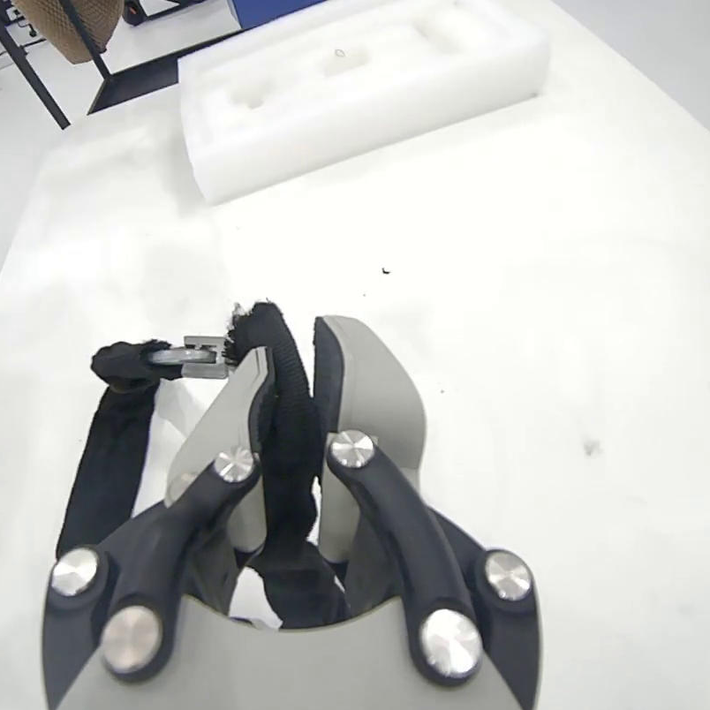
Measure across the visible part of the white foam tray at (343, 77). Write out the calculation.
Real span ≈ 29.9 cm
Edges: (184, 131), (519, 18)
Span in pixels = sqrt((519 - 184)^2 + (131 - 18)^2) = 354 px
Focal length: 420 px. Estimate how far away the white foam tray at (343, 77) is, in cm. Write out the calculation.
Depth = focal length * real span / span in pixels = 420 * 29.9 / 354 = 35.5 cm
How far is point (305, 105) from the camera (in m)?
0.34
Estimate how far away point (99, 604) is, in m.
0.07
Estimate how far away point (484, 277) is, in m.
0.26
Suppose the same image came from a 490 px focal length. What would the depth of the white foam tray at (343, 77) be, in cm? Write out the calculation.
Depth = focal length * real span / span in pixels = 490 * 29.9 / 354 = 41.4 cm
